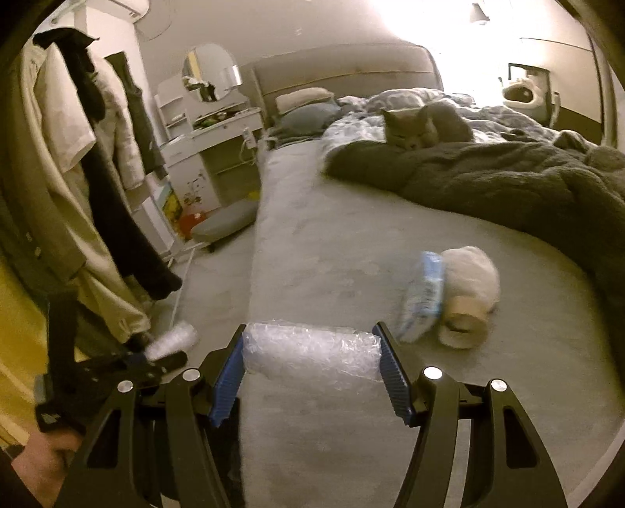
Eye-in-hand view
<question>Could you tell me how far apart the dark blanket located at x=508, y=188 and the white dresser located at x=210, y=156 really are? Give it in centimeters.</question>
<answer>178.8</answer>
<question>What is the distance between the camera and the grey stool located at x=224, y=223? Give it in centimeters.</question>
<answer>135.3</answer>
<question>From where the camera is, is the dark blanket located at x=508, y=188 the more distant one compared to the grey cat located at x=426, y=125?</question>
<answer>no</answer>
<question>By how much does the camera's distance to the white dresser located at x=210, y=156 exceed its distance to the toilet paper roll located at x=467, y=301? Give it in centimeters.</question>
<answer>141.1</answer>
<question>Give me the range from the camera to point x=131, y=240. Give it in centimeters.</question>
<answer>51.3</answer>
